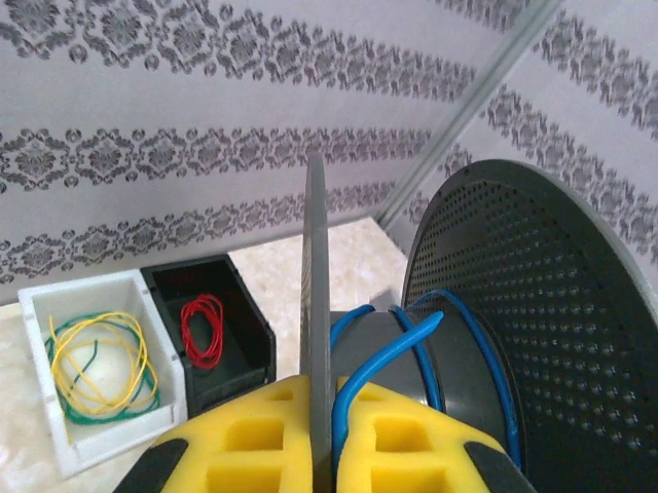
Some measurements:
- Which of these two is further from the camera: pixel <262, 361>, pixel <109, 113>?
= pixel <262, 361>
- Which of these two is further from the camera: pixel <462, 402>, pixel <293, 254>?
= pixel <293, 254>
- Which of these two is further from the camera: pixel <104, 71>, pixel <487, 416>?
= pixel <104, 71>
